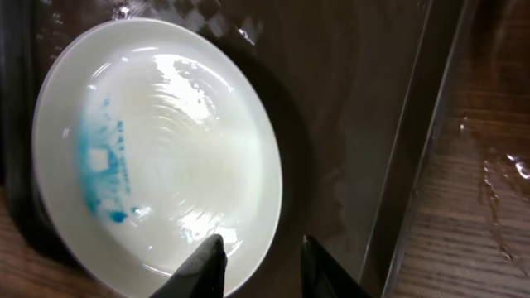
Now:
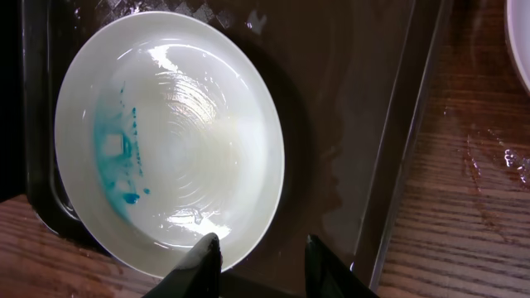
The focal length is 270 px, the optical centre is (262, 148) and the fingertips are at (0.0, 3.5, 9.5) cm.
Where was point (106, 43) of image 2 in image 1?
[88, 52]
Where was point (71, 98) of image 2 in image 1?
[52, 110]
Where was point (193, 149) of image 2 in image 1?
[184, 165]
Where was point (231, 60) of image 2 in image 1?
[223, 71]
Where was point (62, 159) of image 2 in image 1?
[43, 176]
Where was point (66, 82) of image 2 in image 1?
[45, 94]
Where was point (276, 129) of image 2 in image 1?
[272, 147]
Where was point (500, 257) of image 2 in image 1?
[519, 292]
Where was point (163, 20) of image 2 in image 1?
[148, 28]
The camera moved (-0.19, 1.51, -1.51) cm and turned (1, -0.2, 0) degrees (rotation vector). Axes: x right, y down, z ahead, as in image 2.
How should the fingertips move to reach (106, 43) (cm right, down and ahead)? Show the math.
Match in image 1: (88, 52)
Lens distortion: small
Corrected for the turn = (88, 52) rotated by (-1, 0.2, 0) degrees = (90, 57)
Shift in x = 90 − 106 = -16 px
Pixels from centre = 90 − 262 = -172 px
Depth = (focal length × move right − pixels from centre × move ahead) ÷ shift = (270 × (-0.19) − (-172) × (-1.51)) ÷ (-16) = (-51.3 − 259.72) ÷ (-16) = -311.02 ÷ (-16) = 19.4 cm
Right of the camera ≈ -11.4 cm
Down from the camera ≈ -7.6 cm
From the fingertips = (right, down, depth) − fingertips = (-11.4, -7.6, 19.4) − (0.0, 3.5, 9.5) = (-11.4, -11.1, 9.9) cm
Between the fingers? no
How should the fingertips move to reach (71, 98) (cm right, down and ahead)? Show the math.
Match in image 1: (52, 110)
Lens distortion: small
Corrected for the turn = (52, 110) rotated by (-1, 0.2, 0) degrees = (54, 115)
Shift in x = 54 − 71 = -17 px
Pixels from centre = 54 − 262 = -208 px
Depth = (focal length × move right − pixels from centre × move ahead) ÷ shift = (270 × (-0.19) − (-208) × (-1.51)) ÷ (-17) = (-51.3 − 314.08) ÷ (-17) = -365.38 ÷ (-17) = 21.5 cm
Right of the camera ≈ -15.4 cm
Down from the camera ≈ -4.0 cm
From the fingertips = (right, down, depth) − fingertips = (-15.4, -4.0, 21.5) − (0.0, 3.5, 9.5) = (-15.4, -7.5, 12.0) cm
Between the fingers? no
